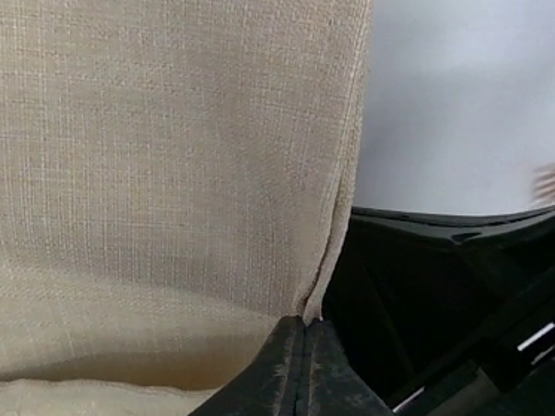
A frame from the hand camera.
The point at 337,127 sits 6.5 in from the camera.
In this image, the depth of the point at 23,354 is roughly 7.5 in.
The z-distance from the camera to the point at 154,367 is 8.1 in.
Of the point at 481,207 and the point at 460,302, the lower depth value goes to the point at 460,302.
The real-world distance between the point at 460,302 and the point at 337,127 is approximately 2.3 in.
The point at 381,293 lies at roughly 6.8 in from the camera.
